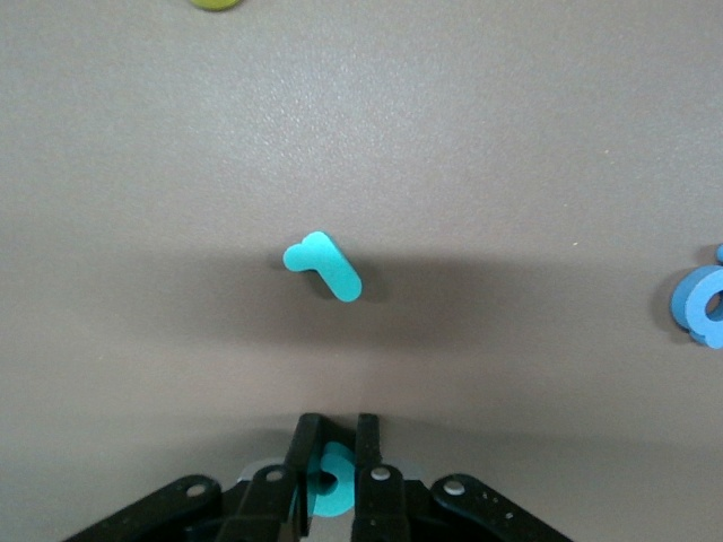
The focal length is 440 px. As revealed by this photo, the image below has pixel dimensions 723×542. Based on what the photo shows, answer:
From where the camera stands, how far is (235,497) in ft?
0.381

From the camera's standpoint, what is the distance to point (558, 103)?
14.0cm

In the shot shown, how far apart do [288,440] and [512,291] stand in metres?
0.096

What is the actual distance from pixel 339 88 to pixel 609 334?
0.125 metres

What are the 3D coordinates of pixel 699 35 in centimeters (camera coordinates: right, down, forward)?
(10.5, -7.6, 13.7)

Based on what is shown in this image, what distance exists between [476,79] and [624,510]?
16.6 cm

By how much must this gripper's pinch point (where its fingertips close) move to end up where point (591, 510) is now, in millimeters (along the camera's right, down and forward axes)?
(96, 27, 0)

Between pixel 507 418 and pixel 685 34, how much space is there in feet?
0.454

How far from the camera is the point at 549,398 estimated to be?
0.157 m

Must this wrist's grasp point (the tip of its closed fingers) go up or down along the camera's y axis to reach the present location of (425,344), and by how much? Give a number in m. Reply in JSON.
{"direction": "up", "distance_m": 0.038}

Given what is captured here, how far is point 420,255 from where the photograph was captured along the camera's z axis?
148 mm

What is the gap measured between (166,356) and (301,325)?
0.049 metres

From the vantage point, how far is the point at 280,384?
0.507 ft

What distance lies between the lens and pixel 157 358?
0.500 feet

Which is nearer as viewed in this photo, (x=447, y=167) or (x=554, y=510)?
(x=447, y=167)

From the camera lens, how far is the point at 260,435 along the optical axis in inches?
6.20

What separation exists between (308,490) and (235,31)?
0.474ft

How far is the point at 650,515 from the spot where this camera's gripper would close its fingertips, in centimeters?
12.2

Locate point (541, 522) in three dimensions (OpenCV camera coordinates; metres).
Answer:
(0.040, 0.055, 0.098)

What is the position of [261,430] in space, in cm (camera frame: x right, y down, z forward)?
(-3.7, 5.6, 15.7)

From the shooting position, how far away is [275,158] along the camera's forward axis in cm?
14.2

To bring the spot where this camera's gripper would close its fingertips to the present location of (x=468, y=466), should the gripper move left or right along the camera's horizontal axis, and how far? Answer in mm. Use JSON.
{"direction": "right", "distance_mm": 48}

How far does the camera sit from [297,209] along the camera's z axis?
145 millimetres

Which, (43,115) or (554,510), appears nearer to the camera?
(43,115)
